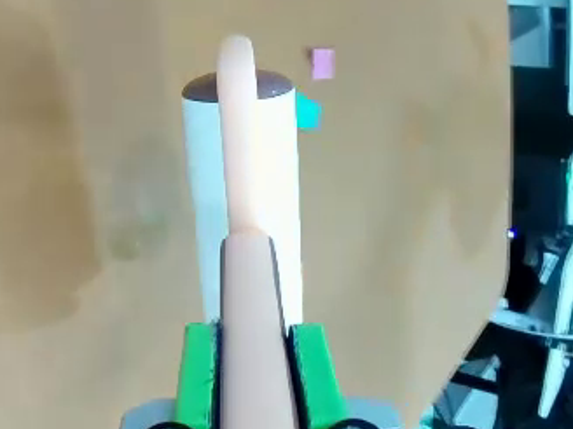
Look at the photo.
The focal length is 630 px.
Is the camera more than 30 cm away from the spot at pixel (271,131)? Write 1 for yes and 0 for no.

0

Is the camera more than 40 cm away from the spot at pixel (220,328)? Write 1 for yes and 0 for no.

0

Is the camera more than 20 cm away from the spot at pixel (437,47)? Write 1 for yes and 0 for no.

1

